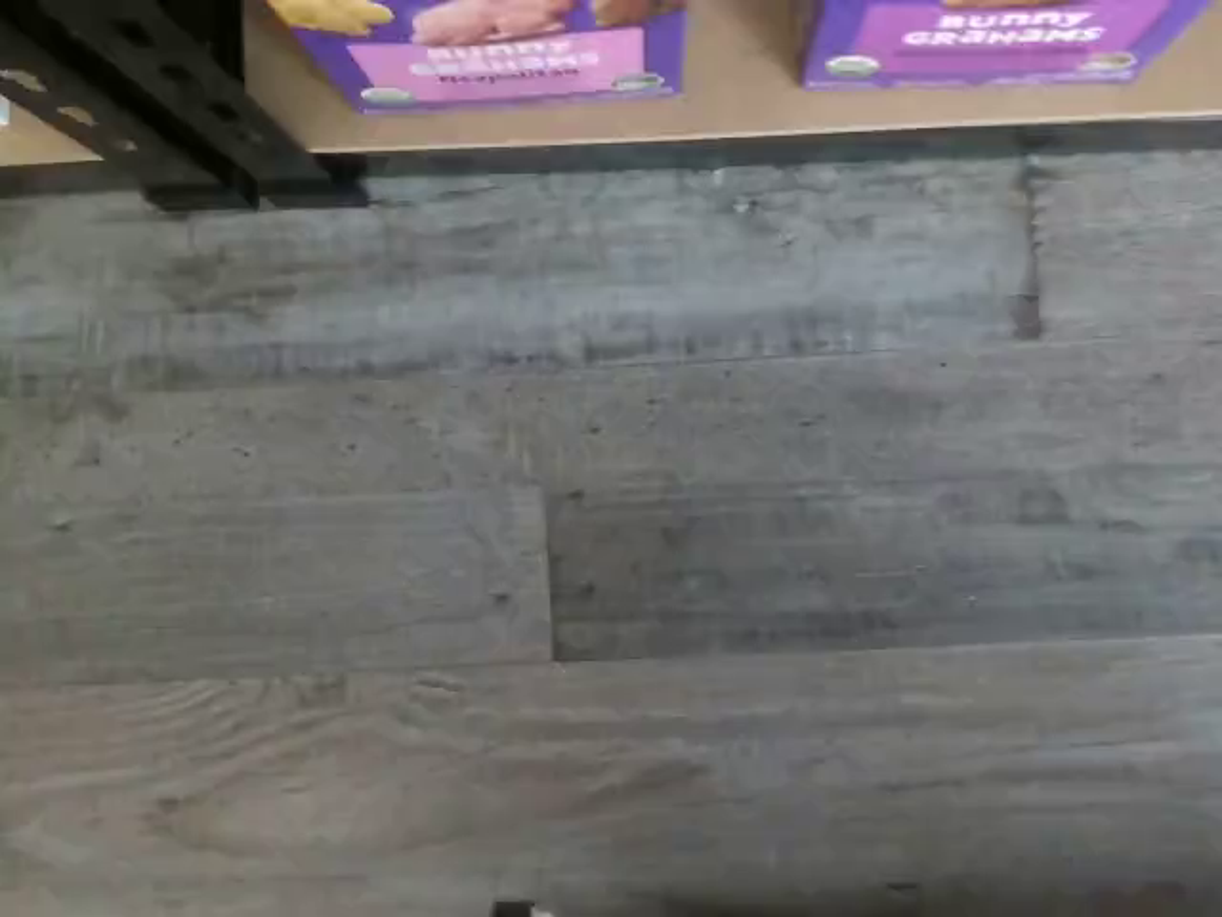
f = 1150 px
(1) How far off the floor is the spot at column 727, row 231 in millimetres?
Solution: 0
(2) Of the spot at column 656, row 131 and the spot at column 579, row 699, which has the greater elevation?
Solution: spot at column 656, row 131
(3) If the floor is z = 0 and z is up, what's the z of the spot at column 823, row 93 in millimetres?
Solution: 69
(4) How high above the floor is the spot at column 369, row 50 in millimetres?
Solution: 150
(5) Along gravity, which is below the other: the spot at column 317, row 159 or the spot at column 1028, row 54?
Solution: spot at column 317, row 159
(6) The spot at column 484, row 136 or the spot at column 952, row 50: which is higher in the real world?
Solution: spot at column 952, row 50
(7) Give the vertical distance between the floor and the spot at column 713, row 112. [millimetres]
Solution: 68
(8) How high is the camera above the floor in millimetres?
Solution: 553
